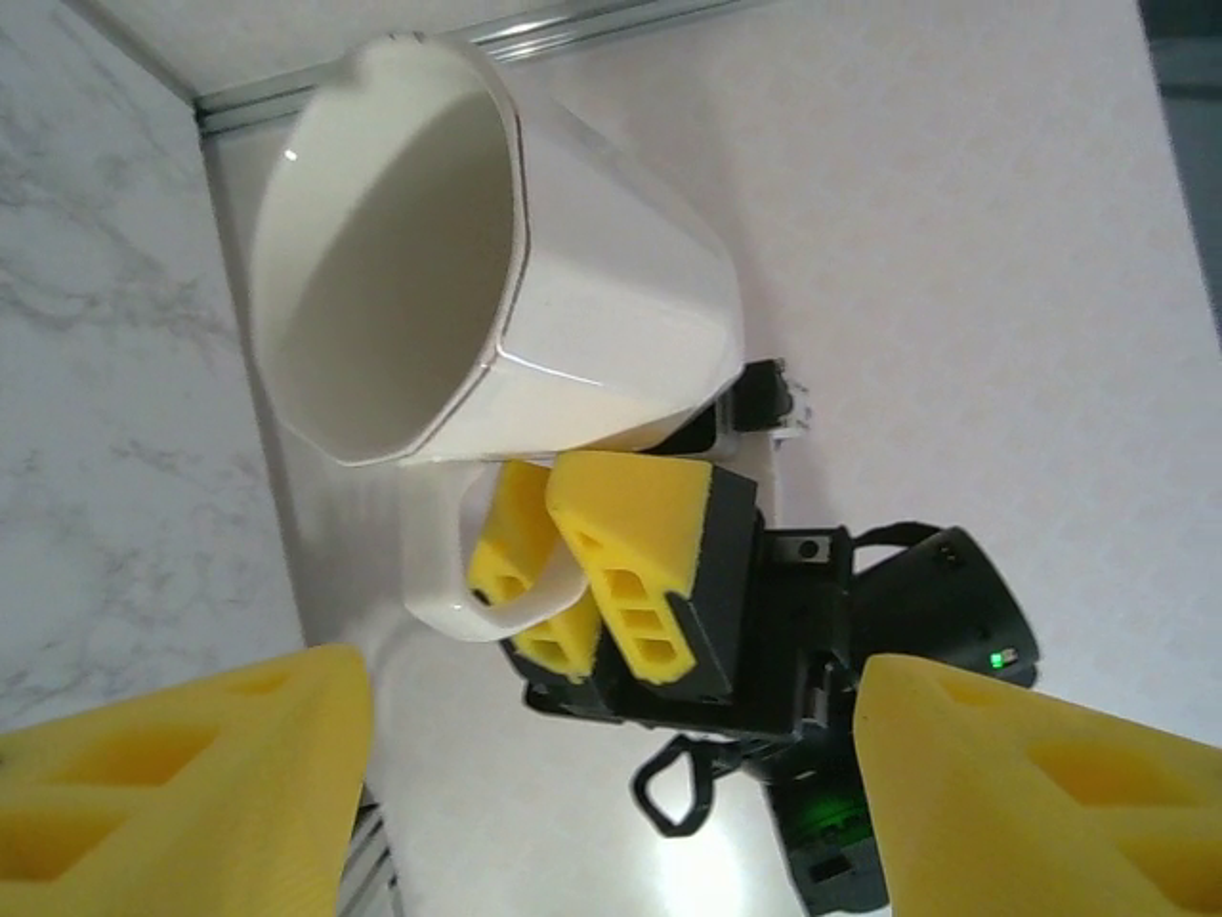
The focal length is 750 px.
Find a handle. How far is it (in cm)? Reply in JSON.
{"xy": [434, 488], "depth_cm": 15.1}
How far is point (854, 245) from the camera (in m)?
0.750
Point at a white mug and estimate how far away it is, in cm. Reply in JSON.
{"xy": [579, 297], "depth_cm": 13.5}
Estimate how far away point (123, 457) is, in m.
0.494
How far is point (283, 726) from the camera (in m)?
0.073
